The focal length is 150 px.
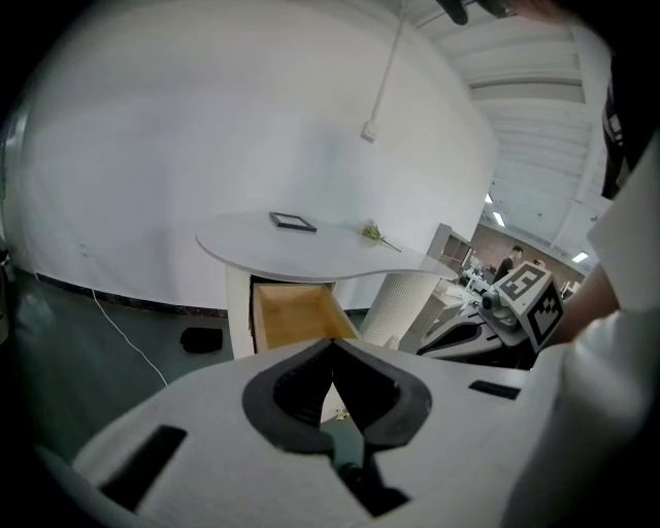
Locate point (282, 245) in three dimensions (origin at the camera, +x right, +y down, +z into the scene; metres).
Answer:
(-0.118, -0.042, 0.370)

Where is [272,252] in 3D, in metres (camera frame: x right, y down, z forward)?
(-0.124, -0.023, 0.324)

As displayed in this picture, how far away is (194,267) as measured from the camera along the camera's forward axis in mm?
721

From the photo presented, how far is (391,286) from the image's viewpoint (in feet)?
2.82

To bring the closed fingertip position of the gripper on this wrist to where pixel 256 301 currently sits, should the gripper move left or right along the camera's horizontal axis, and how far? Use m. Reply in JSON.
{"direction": "left", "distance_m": 0.194}

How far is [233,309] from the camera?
435mm

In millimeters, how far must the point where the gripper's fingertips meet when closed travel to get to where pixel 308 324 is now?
374

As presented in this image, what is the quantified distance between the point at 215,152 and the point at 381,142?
2.974 ft

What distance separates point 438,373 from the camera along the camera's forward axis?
0.164 feet

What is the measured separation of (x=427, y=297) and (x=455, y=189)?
1190mm

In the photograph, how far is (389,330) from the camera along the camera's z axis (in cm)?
92.1

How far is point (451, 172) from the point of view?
1.08 meters

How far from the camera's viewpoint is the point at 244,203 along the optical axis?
695 millimetres

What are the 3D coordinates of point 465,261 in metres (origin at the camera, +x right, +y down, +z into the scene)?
(1.745, -0.020, 1.634)

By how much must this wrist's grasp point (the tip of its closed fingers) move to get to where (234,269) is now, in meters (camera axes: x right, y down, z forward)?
(-0.257, -0.036, 0.257)

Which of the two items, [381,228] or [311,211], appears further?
[381,228]

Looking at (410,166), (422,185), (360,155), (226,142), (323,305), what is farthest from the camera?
(422,185)

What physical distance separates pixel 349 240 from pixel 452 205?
1.38 m

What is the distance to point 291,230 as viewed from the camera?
0.53 meters

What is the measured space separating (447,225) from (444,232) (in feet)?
0.23

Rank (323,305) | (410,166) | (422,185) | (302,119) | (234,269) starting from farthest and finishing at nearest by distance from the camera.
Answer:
(422,185)
(410,166)
(302,119)
(323,305)
(234,269)

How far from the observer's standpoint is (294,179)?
2.396ft

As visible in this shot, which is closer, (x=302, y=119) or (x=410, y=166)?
(x=302, y=119)

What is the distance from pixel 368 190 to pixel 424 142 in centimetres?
62.5

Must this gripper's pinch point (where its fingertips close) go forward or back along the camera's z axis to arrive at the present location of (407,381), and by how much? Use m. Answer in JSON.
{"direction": "back", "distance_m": 0.061}

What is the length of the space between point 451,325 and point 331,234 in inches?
21.05

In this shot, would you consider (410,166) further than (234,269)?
Yes
